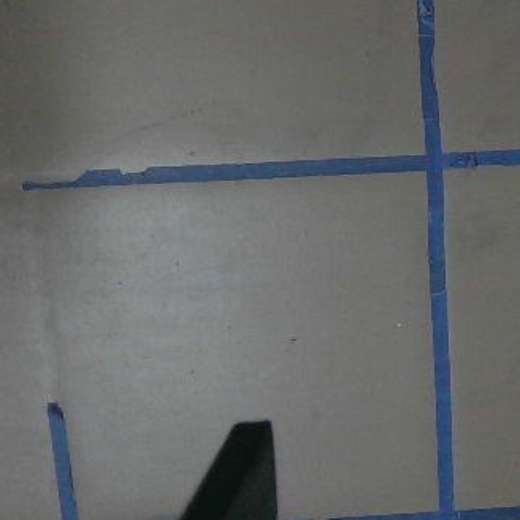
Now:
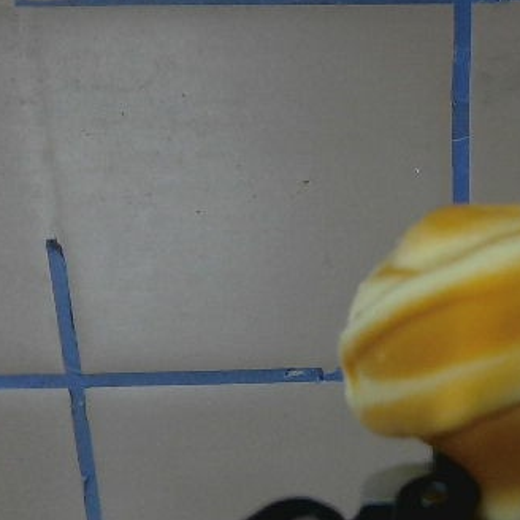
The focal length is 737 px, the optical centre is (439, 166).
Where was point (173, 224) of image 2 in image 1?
[168, 384]
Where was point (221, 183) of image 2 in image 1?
[213, 344]
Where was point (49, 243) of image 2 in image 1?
[50, 407]
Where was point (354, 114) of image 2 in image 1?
[337, 275]
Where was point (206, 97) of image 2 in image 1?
[199, 265]
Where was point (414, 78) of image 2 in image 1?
[392, 239]
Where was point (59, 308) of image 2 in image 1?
[59, 469]
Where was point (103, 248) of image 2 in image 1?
[102, 410]
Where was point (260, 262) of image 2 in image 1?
[251, 418]
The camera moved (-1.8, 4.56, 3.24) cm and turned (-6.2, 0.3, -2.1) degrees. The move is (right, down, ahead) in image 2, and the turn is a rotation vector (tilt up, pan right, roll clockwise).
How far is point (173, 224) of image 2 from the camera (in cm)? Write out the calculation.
Match in image 1: (168, 384)
Lens distortion: small
With the camera's turn undone = (168, 384) rotated by (6.2, -0.3, 2.1) degrees = (164, 290)
Disparity in y = 290 - 224 = 66 px
Pixels from centre = 290 - 166 = 124 px
Depth = (focal length * move down - pixels from centre * move ahead) / disparity = (737 * 4.56 - 124 * 3.24) / 66 = (3360.72 - 401.76) / 66 = 2958.96 / 66 = 44.8 cm
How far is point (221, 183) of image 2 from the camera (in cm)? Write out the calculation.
Match in image 1: (213, 344)
Lens distortion: small
With the camera's turn undone = (213, 344) rotated by (6.2, -0.3, 2.1) degrees = (208, 253)
Disparity in y = 253 - 183 = 70 px
Pixels from centre = 253 - 166 = 87 px
Depth = (focal length * move down - pixels from centre * move ahead) / disparity = (737 * 4.56 - 87 * 3.24) / 70 = (3360.72 - 281.88) / 70 = 3078.84 / 70 = 44.0 cm
